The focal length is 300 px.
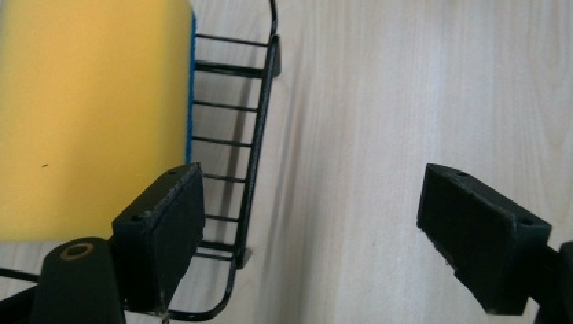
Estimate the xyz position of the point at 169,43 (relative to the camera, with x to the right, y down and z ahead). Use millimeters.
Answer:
(-46, -47, 116)

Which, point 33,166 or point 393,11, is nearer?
point 33,166

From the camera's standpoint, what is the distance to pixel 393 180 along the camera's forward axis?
6.79 inches

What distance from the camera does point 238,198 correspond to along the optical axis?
0.563 feet

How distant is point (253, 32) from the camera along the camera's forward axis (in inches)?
7.47

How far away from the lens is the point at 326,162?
175 mm

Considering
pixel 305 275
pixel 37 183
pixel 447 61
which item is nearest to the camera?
pixel 37 183

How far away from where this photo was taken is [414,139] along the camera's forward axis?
0.177m

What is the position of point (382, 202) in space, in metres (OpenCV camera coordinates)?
(0.055, 0.023, 0.170)

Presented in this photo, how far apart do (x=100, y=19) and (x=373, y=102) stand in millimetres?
143

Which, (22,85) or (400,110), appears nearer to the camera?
(22,85)

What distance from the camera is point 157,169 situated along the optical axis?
11.0cm

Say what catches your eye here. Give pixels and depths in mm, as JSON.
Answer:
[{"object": "sponge", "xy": [83, 114], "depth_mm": 109}]

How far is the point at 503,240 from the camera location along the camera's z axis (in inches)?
2.57

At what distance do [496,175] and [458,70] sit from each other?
0.067 metres

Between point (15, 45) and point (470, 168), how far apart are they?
0.738ft

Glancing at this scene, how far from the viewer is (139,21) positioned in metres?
0.114

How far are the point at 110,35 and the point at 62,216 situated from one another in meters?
0.070
